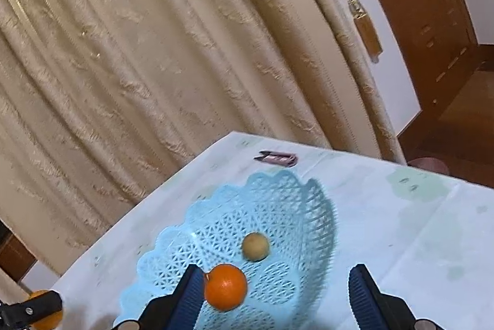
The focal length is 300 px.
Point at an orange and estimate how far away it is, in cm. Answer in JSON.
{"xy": [225, 281], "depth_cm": 22.9}
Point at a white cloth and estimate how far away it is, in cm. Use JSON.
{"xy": [481, 262], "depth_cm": 15.8}
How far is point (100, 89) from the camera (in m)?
0.654
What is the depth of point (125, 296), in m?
0.246
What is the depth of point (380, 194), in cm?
25.9
